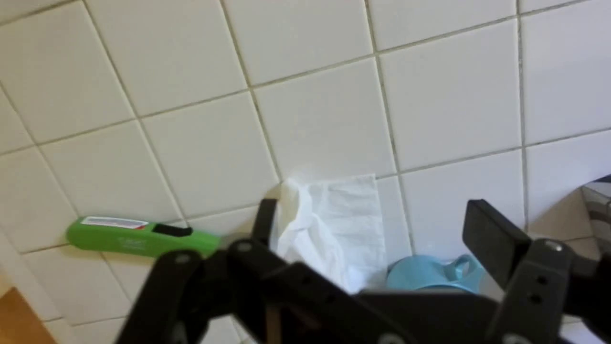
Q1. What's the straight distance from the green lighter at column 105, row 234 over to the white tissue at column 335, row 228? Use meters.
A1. 0.234 m.

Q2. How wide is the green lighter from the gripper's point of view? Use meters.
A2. 0.034 m.

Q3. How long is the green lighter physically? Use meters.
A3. 0.160 m.

